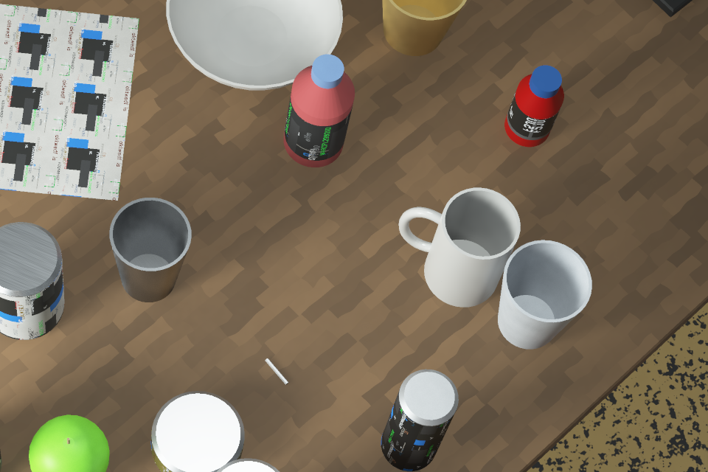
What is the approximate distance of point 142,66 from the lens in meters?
1.940

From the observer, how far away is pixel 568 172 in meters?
1.944

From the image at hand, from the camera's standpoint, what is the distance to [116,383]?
1791 mm

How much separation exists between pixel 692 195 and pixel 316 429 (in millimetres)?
467

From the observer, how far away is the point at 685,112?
1.991 m

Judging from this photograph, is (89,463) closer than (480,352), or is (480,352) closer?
(89,463)

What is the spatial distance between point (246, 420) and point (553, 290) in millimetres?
324

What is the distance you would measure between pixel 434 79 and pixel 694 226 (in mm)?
304

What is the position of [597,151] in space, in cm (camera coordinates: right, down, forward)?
(24.9, -8.7, 195.9)

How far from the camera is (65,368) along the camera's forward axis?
1.792 metres

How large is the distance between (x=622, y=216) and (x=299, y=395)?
0.385 meters

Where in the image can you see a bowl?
[254, 37]

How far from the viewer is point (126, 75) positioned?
193.4cm

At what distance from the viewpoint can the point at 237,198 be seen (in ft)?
6.197

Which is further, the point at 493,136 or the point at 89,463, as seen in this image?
the point at 493,136

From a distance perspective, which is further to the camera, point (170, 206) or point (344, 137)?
point (344, 137)

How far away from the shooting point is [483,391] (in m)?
1.830

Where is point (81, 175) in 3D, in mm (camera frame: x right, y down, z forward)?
(-268, -59, 1880)

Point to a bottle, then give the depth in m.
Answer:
[318,113], 1.820 m
